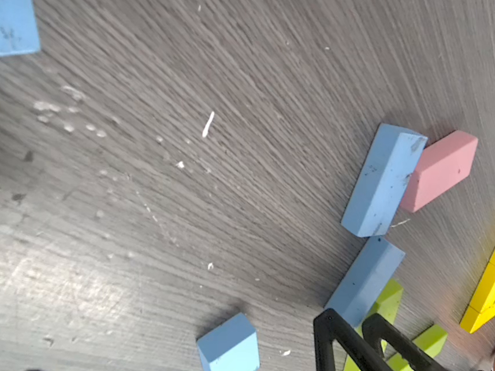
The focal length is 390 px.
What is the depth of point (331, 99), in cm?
18.2
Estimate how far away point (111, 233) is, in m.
0.146
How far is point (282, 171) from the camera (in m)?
0.184
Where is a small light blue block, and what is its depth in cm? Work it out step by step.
Position in the image: (397, 143)
Edges: (359, 236), (405, 128)
Size in the image = sqrt((405 - 359)^2 + (236 - 128)^2) = 117 px
Physical size ≈ 6.0 cm
Depth = focal length * physical size / size in the image = 390 * 6.0 / 117 = 20.0 cm
